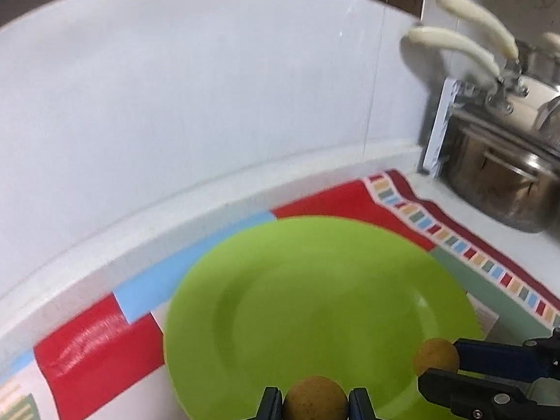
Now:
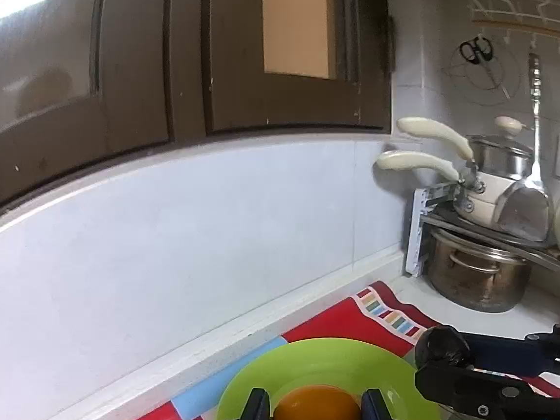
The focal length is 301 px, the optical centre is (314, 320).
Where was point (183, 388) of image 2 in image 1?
[130, 275]
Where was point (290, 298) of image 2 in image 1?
[285, 167]
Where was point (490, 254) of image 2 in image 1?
[528, 159]
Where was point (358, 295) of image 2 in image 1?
[369, 178]
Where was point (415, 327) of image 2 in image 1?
[436, 225]
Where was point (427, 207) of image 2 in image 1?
[456, 103]
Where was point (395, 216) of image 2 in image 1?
[417, 105]
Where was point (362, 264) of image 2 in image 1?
[375, 147]
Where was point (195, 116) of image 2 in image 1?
out of view
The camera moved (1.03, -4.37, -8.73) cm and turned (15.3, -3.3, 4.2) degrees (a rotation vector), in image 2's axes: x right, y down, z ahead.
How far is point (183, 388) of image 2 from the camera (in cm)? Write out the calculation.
Match in image 1: (130, 275)
Lens distortion: too large to triangulate
Estimated depth ≈ 29.8 cm
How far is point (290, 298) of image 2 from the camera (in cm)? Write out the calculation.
Match in image 1: (285, 167)
Lens distortion: too large to triangulate
Estimated depth ≈ 38.2 cm
